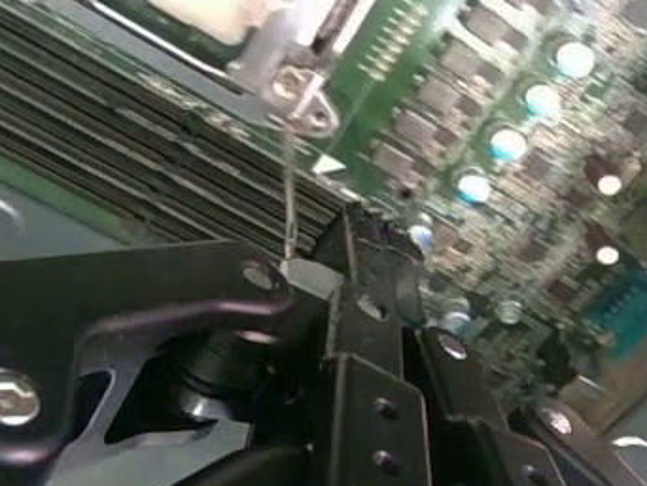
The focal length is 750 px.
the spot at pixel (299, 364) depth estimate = 11 centimeters
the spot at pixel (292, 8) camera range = 19 centimeters
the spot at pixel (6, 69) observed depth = 20 centimeters
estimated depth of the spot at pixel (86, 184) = 21 centimeters
